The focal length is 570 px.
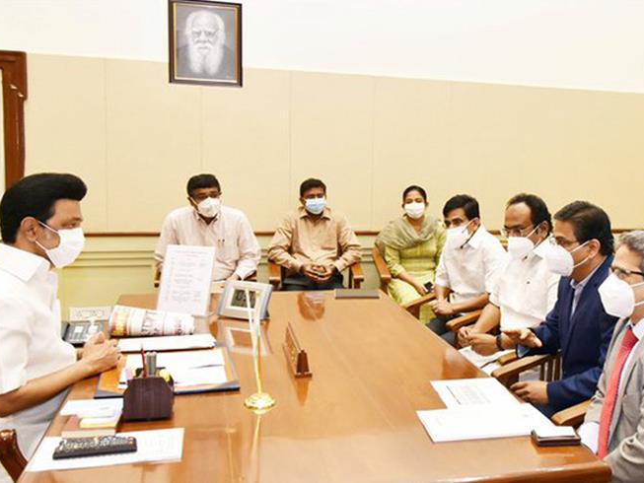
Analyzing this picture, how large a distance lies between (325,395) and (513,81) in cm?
428

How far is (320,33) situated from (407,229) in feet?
5.72

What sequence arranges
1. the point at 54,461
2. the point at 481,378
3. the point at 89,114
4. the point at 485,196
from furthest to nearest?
the point at 485,196 > the point at 89,114 > the point at 481,378 > the point at 54,461

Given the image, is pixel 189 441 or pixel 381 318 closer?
pixel 189 441

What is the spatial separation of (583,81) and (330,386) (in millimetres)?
4670

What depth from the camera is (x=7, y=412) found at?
1.47m

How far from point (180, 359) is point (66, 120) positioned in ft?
9.74

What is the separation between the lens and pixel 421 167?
4.83 metres

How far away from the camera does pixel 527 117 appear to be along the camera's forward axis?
16.5ft

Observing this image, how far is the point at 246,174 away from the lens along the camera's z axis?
448 centimetres

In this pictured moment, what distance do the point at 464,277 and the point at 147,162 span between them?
2.46 meters

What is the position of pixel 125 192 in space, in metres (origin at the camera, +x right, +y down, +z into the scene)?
(-1.48, -0.37, 4.26)

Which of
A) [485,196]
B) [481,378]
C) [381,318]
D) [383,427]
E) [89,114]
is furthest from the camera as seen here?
[485,196]

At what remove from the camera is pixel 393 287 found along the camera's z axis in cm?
413

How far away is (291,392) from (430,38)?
402 cm

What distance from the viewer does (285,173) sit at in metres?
4.55

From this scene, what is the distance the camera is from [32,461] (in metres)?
1.16

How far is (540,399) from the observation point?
204 centimetres

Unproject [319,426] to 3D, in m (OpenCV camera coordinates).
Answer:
(-0.01, 0.44, 1.37)

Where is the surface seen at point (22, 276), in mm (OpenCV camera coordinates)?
(-837, 98, 1575)

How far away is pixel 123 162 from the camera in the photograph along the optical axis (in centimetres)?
424

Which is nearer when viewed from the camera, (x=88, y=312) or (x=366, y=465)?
(x=366, y=465)
